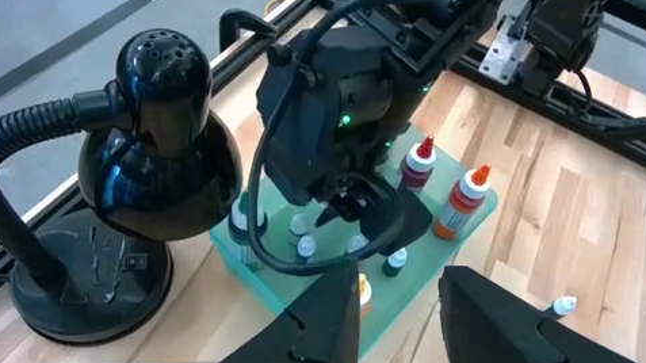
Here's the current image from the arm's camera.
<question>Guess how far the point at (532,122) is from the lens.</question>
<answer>The point at (532,122) sits about 63.2 cm away.</answer>
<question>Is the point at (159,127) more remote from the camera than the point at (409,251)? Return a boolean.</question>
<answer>false</answer>
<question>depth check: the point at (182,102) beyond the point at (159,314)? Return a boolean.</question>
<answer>false</answer>
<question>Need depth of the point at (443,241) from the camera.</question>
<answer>Approximately 49.4 cm.</answer>
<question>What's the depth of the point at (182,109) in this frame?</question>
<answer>Roughly 29.2 cm.</answer>
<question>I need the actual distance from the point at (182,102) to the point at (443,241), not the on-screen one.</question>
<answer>My estimate is 32.9 cm.</answer>
